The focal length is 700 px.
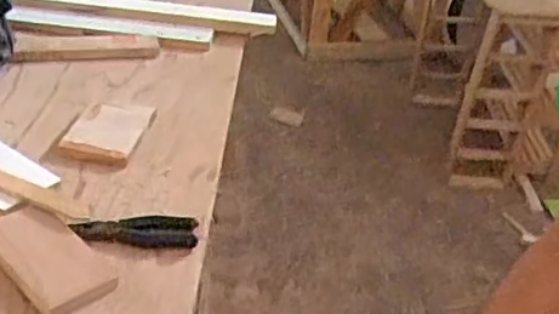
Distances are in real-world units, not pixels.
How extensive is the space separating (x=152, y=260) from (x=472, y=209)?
1.558 m

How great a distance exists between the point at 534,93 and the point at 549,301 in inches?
72.64

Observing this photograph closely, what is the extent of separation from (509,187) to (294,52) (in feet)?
3.310

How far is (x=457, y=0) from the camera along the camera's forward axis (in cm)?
273.1

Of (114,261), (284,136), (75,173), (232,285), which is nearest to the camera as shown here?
(114,261)

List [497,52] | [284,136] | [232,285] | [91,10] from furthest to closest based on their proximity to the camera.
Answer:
[284,136], [497,52], [232,285], [91,10]

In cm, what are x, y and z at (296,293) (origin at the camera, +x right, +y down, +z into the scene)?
(4.4, 36.1, 187.8)

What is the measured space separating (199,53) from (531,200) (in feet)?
4.422

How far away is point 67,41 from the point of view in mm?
1189

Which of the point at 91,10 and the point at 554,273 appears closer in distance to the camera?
the point at 554,273

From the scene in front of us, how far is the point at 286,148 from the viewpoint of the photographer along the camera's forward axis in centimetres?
248.7

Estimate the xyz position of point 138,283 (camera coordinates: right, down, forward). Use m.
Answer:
(-0.153, 0.136, 0.764)

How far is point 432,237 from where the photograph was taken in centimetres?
209.1

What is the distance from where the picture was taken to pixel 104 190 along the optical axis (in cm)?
88.2

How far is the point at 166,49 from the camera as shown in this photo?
1229 mm

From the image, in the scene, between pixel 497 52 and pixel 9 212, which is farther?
pixel 497 52

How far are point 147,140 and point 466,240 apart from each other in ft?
4.363

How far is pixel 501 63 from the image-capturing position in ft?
7.180

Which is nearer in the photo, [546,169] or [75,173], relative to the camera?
[75,173]

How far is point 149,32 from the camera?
125.1cm

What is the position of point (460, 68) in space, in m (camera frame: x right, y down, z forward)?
(0.722, -0.356, 2.814)

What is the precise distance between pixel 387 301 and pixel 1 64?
1177 mm

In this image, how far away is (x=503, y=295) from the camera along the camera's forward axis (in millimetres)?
441
